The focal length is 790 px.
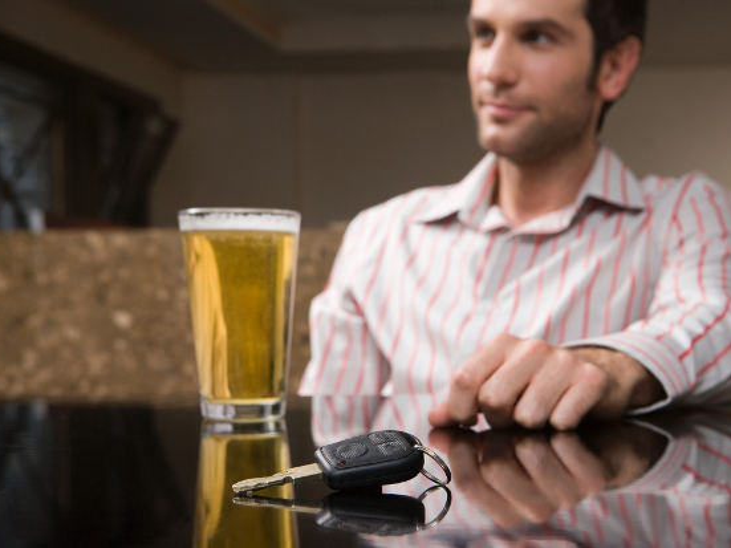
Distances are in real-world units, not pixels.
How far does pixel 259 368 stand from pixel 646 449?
0.28 metres

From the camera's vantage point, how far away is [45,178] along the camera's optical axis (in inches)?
206

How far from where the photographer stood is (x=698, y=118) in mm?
6797

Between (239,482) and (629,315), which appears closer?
(239,482)

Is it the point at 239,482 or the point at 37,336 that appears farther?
the point at 37,336

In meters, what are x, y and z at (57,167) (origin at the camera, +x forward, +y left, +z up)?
(5.30, 2.06, 0.71)

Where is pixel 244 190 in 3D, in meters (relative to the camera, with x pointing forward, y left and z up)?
(7.08, 1.08, 0.75)

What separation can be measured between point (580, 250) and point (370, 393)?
0.39 meters

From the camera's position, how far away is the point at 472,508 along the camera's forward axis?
34 cm

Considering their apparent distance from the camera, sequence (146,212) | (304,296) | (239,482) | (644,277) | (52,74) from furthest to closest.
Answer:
(146,212)
(52,74)
(304,296)
(644,277)
(239,482)

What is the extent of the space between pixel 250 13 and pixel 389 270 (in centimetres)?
471

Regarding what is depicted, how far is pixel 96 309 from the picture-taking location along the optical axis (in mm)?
2035

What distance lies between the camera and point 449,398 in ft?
1.89

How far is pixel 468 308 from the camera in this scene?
1.16 m

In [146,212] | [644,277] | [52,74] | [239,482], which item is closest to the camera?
[239,482]

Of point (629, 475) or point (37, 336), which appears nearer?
point (629, 475)

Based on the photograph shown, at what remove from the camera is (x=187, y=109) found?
275 inches

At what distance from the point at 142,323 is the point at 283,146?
5185mm

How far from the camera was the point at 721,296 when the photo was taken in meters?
0.90

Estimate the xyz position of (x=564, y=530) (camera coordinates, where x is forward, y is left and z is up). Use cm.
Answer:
(30, -8, -10)

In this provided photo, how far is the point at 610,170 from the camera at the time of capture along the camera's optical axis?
3.90ft

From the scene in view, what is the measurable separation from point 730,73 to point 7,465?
7.32 meters

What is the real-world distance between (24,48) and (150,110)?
154 cm
